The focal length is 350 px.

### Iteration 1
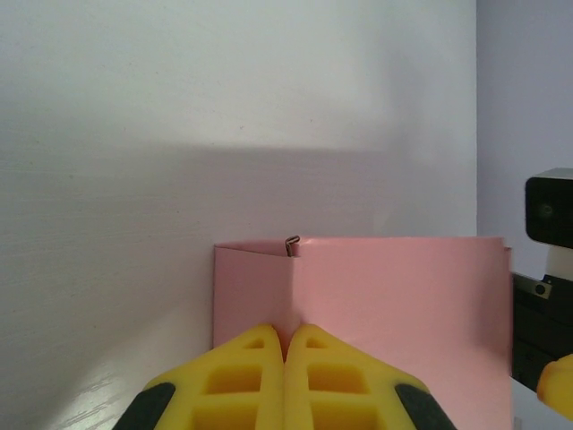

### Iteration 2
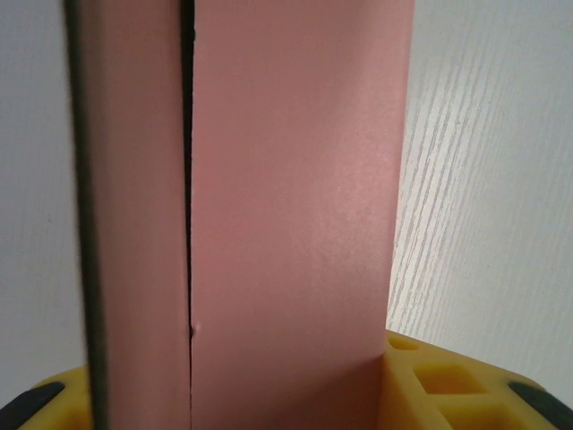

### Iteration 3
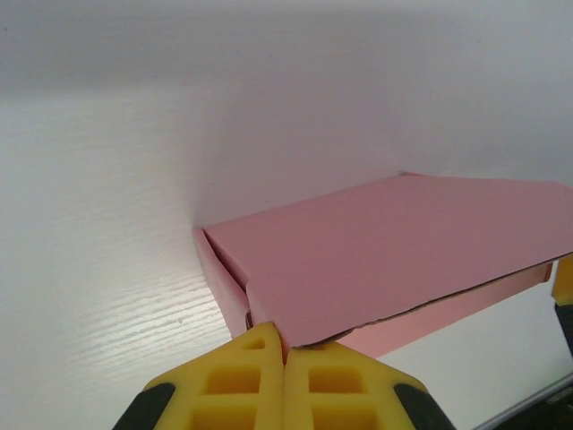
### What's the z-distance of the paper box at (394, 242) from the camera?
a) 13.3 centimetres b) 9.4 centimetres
a

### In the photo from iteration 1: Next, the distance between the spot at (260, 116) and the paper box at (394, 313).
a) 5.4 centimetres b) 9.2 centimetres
b

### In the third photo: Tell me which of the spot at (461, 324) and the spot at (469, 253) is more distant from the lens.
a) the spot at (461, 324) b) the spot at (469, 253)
a

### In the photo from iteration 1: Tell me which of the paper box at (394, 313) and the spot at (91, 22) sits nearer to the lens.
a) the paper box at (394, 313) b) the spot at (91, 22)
b

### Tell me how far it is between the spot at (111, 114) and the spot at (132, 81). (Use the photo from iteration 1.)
1.2 centimetres.

